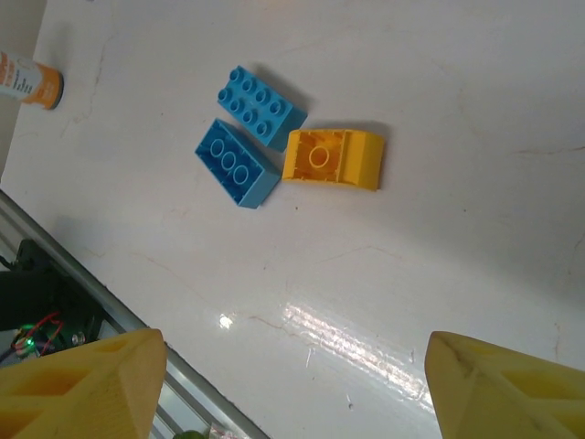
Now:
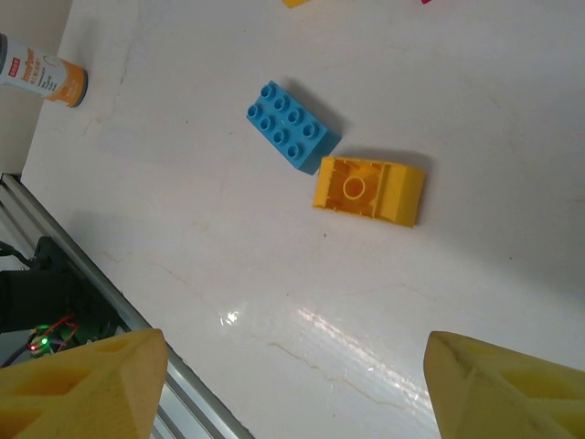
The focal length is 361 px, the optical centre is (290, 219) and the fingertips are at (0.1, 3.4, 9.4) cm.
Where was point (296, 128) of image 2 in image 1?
[263, 107]
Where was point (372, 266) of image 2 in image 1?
[341, 232]
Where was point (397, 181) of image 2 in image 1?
[357, 147]
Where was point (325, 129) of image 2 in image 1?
[291, 105]
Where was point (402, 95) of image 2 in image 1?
[360, 70]
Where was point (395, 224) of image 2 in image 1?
[358, 188]
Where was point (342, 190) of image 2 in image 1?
[308, 160]
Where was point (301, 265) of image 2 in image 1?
[275, 238]
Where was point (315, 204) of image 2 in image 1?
[285, 176]
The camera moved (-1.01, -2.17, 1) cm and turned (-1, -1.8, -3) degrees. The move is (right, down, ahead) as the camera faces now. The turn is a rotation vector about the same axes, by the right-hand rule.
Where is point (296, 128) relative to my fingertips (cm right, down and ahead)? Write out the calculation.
Same point in image 1: (263, 107)
Lens distortion: small
Corrected for the turn = (263, 107) rotated by (1, 1.8, 3) degrees = (280, 99)
Shift in y = 99 - 128 = -29 px
Pixels from centre = 99 - 219 = -120 px
Depth = (focal length * move down - pixels from centre * move ahead) / shift = (361 * (-2.17) - (-120) * 1) / (-29) = (-783.37 - (-120)) / (-29) = -663.37 / (-29) = 22.9 cm
Right of the camera = (x - centre x) * depth / focal length = (296 - 290) * 22.9 / 361 = 0.4 cm
Down from the camera = (y - centre y) * depth / focal length = (128 - 219) * 22.9 / 361 = -5.8 cm
From the fingertips = (right, down, depth) - fingertips = (0.4, -5.8, 22.9) - (0.1, 3.4, 9.4) = (0.3, -9.2, 13.5) cm
Between the fingers? no
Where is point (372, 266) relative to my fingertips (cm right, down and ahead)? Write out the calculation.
Same point in image 1: (341, 232)
Lens distortion: small
Corrected for the turn = (341, 232) rotated by (1, 1.8, 3) degrees = (352, 229)
Shift in y = 229 - 266 = -37 px
Pixels from centre = 229 - 219 = 10 px
Depth = (focal length * move down - pixels from centre * move ahead) / shift = (361 * (-2.17) - 10 * 1) / (-37) = (-783.37 - 10) / (-37) = -793.37 / (-37) = 21.4 cm
Right of the camera = (x - centre x) * depth / focal length = (372 - 290) * 21.4 / 361 = 4.9 cm
Down from the camera = (y - centre y) * depth / focal length = (266 - 219) * 21.4 / 361 = 2.8 cm
From the fingertips = (right, down, depth) - fingertips = (4.9, 2.8, 21.4) - (0.1, 3.4, 9.4) = (4.8, -0.6, 12.0) cm
Between the fingers? no
